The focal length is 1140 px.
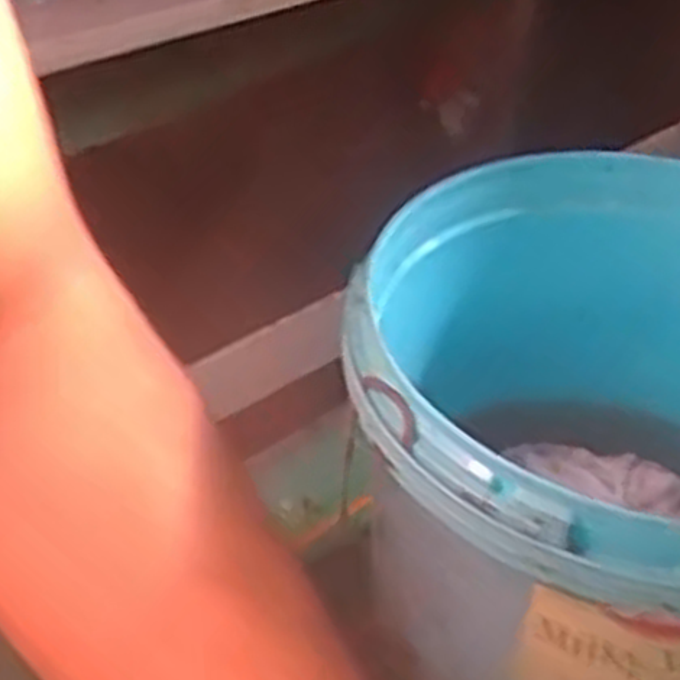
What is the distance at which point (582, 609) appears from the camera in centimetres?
29.7

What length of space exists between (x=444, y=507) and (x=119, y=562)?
0.293 feet

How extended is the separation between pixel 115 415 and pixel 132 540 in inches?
1.37

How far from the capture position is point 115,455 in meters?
0.317

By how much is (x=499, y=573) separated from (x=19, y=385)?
14.0 cm

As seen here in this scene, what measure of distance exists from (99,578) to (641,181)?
23.2 centimetres

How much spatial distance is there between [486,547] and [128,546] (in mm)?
97

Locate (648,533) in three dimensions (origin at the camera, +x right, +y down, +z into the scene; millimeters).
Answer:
(73, 45, 270)

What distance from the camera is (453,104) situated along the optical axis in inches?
62.82

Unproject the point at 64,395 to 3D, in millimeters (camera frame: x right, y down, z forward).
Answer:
(-76, 15, 317)

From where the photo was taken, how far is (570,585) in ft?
0.924

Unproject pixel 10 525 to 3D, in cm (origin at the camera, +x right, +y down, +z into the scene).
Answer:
(-9.1, 5.1, 32.1)

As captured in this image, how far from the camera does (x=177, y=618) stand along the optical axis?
0.996ft

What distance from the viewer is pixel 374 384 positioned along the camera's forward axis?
31.1 cm

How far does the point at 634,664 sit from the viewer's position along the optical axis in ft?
1.000

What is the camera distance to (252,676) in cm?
29.5

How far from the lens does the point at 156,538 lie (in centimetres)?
31.2
